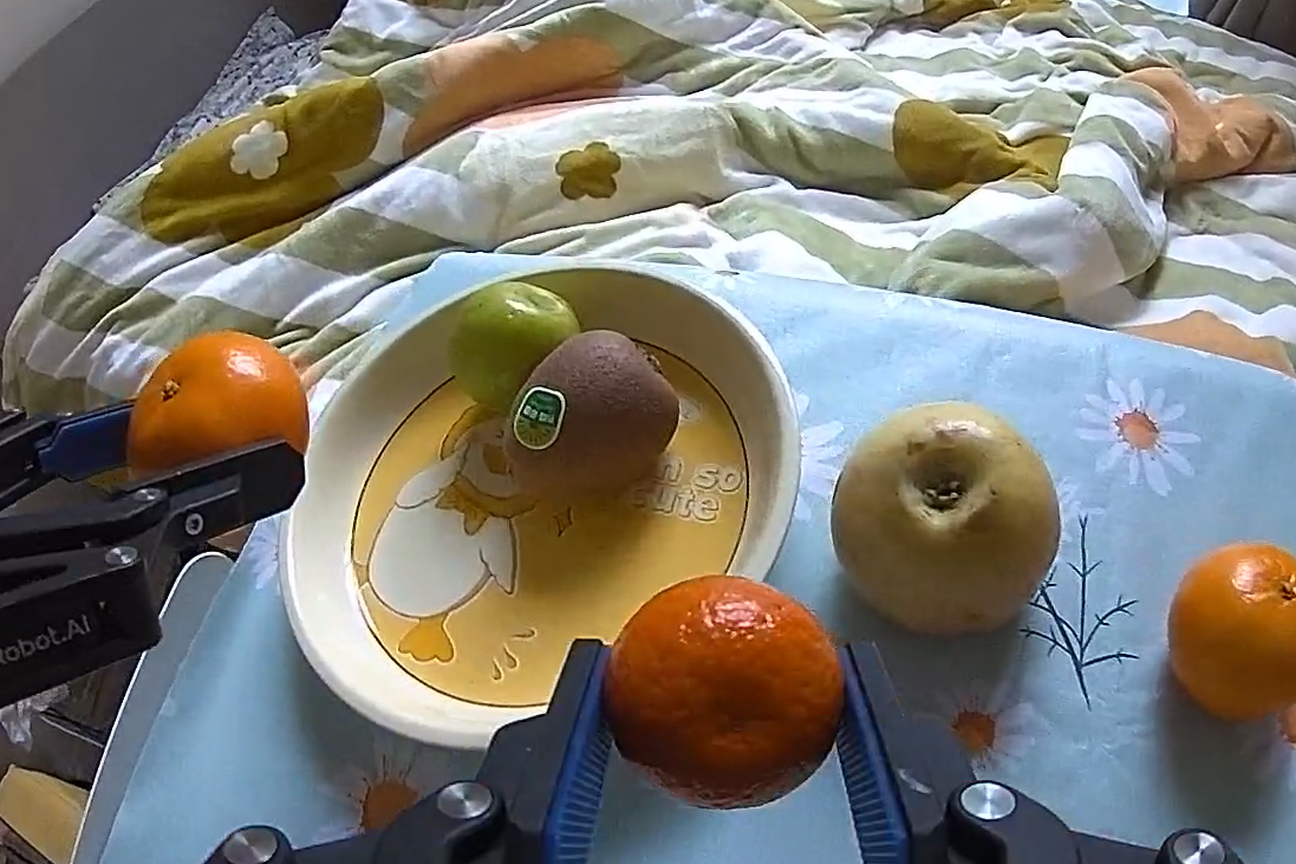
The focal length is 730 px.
- If the large orange at <725, 674> shifted slightly right in the frame, would the horizontal distance between the large orange at <725, 674> and the green apple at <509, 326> shrink?
- No.
- If an editor dragged the two together until they overlapped, respecting occlusion by depth, which of the green apple or the large orange at <725, 674> would stay fully visible?
- The large orange.
- To focus on the green apple instead of the large orange at <725, 674>, should a photographer set the lens farther or nearer?
- Farther.
- To push the green apple away from the large orange at <725, 674>, should I put my hand on the right or left side of the green apple, as seen from the camera?
- Right.
